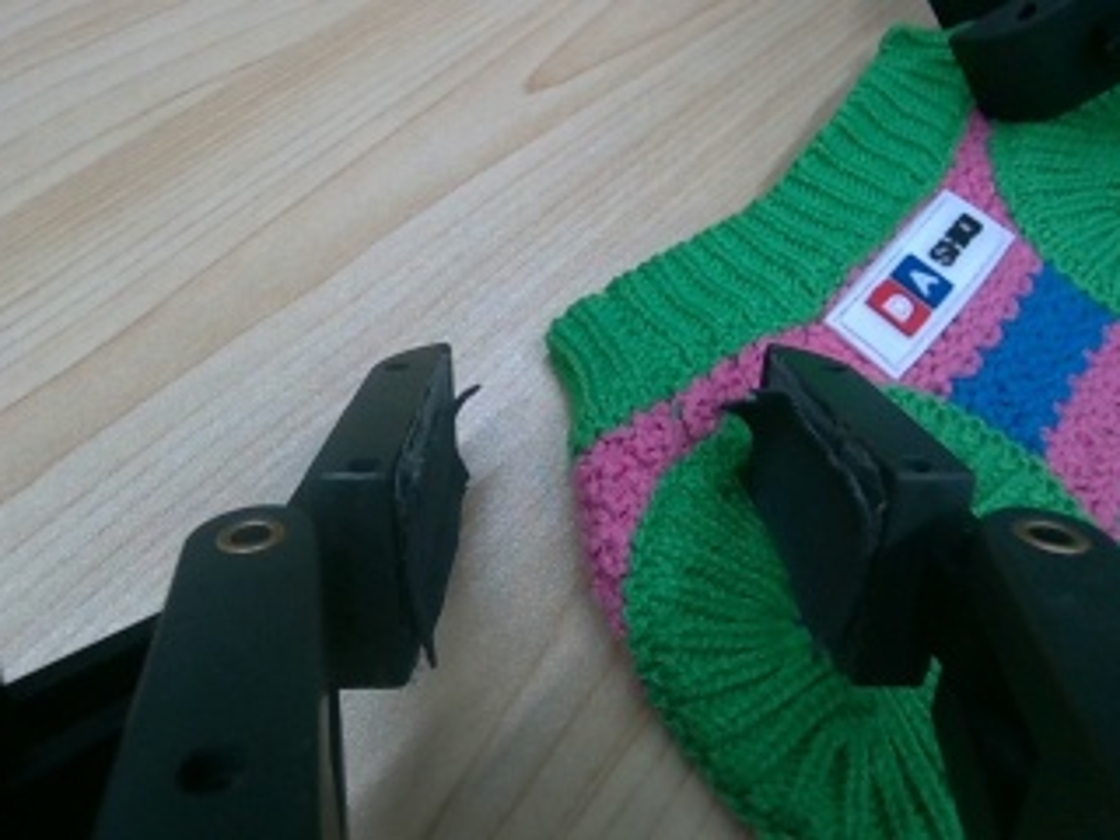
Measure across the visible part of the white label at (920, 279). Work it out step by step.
True size ≈ 1.4 cm
Edge pixels: (887, 250), (958, 313)
Apparent size = √((958 − 887)² + (313 − 250)²) = 95 px
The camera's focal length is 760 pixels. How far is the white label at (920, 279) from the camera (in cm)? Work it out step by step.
Distance = focal length × true size / apparent size = 760 × 1.4 / 95 = 11.2 cm
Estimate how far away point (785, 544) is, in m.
0.09
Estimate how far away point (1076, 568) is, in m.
0.06
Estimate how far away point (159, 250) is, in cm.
12.6
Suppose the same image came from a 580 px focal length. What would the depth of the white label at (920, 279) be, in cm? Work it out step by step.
Distance = focal length × true size / apparent size = 580 × 1.4 / 95 = 8.5 cm
